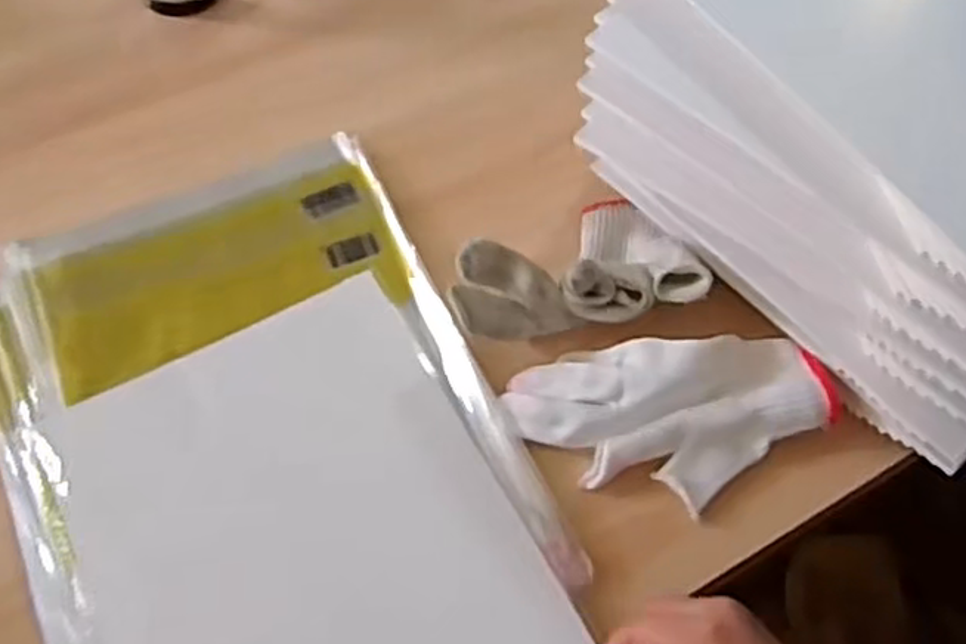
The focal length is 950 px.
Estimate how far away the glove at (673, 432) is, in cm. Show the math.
Edge pixels: (511, 422), (843, 407)
True size ≈ 19.3 cm
Size in the image = √((843 − 511)² + (422 − 407)²) = 332 px
Depth = focal length × true size / size in the image = 950 × 19.3 / 332 = 55.2 cm
